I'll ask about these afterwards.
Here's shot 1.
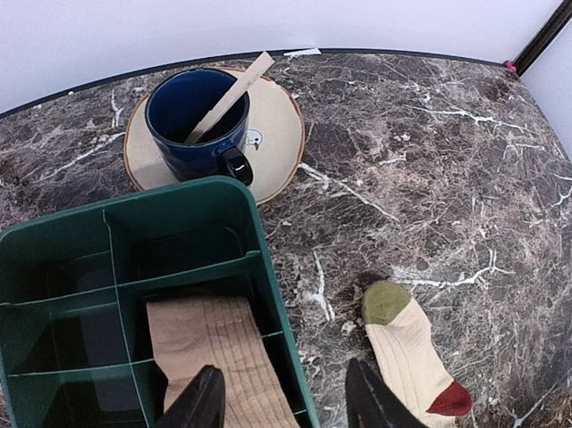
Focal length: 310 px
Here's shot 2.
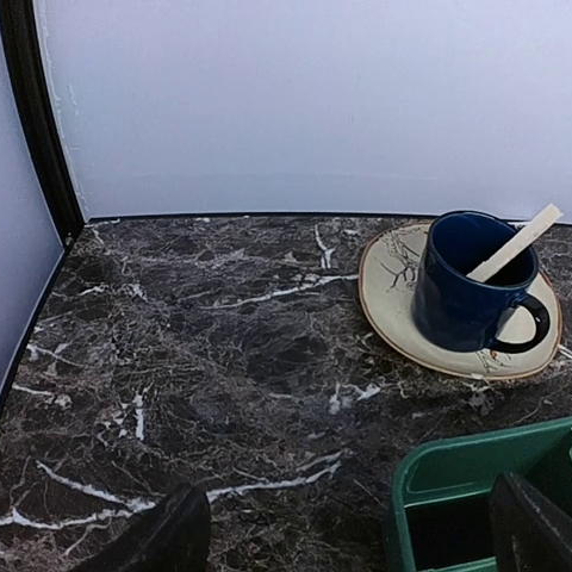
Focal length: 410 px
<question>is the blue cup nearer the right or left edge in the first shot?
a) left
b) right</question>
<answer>a) left</answer>
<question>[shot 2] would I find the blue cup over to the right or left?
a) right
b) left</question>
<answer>a) right</answer>
